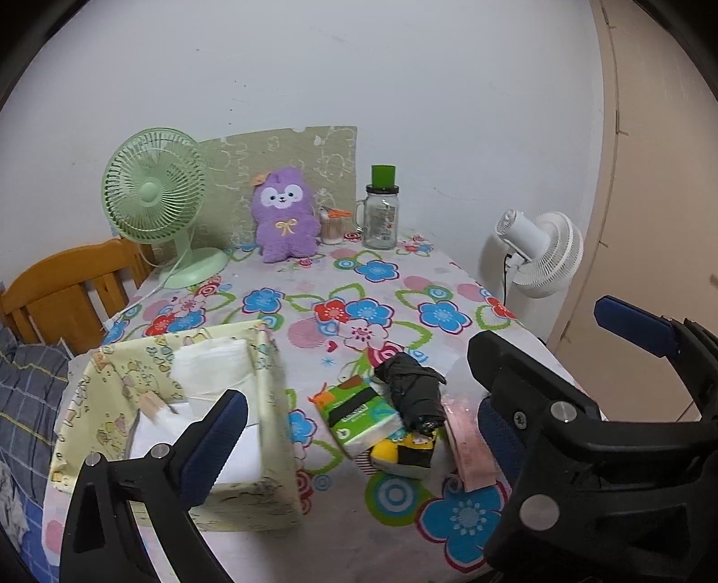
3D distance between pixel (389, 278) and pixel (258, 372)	357 millimeters
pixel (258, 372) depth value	183 millimeters
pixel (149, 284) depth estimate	508 millimeters
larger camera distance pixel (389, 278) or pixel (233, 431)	pixel (389, 278)
